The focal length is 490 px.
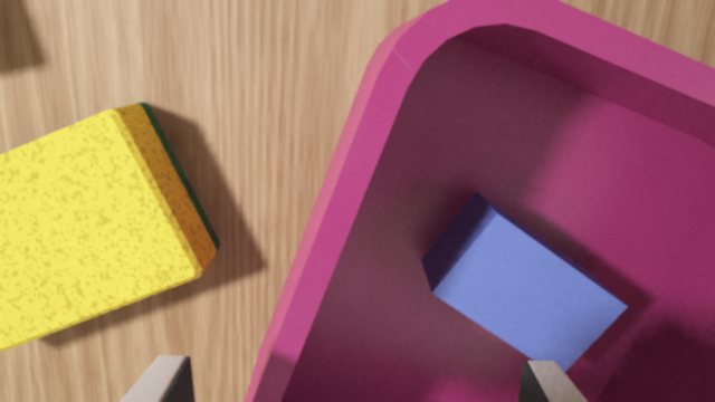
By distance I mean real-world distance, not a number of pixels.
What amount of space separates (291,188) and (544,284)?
106mm

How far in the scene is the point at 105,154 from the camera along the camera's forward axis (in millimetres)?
170

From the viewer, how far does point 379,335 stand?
22.2 cm

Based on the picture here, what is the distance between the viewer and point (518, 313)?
0.610 feet

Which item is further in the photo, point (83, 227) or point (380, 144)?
point (83, 227)

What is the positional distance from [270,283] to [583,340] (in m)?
0.130

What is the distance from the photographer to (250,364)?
0.753 ft

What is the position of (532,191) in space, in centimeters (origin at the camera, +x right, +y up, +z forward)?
(7.3, 0.4, 20.4)

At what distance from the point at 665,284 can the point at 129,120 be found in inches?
9.08

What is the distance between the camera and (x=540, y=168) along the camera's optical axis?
0.659 ft

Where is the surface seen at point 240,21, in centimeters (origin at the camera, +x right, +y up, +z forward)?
(-4.4, 6.8, 18.6)

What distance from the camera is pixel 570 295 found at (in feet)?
0.604

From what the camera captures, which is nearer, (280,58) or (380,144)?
(380,144)

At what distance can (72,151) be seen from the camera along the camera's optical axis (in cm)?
16.9

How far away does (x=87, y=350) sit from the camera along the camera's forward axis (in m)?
0.226

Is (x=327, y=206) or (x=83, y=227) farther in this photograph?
(x=83, y=227)

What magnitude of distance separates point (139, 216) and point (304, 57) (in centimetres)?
8.5

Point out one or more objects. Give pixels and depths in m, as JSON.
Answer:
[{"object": "bin", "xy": [536, 171], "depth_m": 0.201}, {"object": "sponge", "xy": [94, 223], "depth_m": 0.177}, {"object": "block", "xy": [518, 285], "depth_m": 0.183}]
